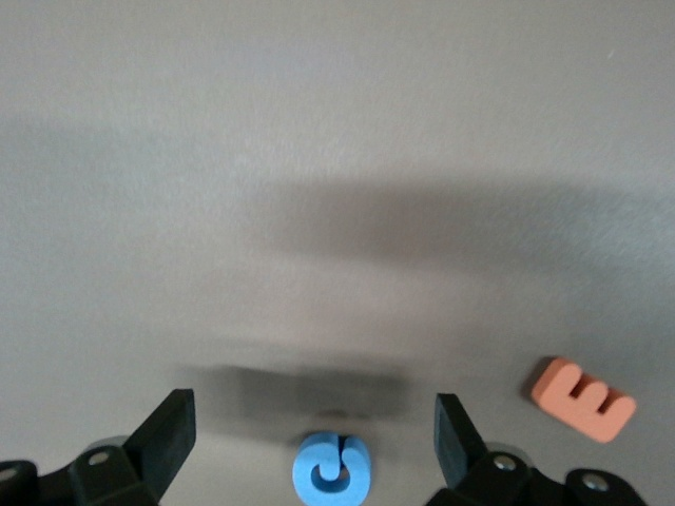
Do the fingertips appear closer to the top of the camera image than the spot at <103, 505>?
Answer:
yes
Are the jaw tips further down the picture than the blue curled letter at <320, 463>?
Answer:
no
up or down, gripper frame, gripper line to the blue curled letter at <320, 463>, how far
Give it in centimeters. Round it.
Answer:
down: 2
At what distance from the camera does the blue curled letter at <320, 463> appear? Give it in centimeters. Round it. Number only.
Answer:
17
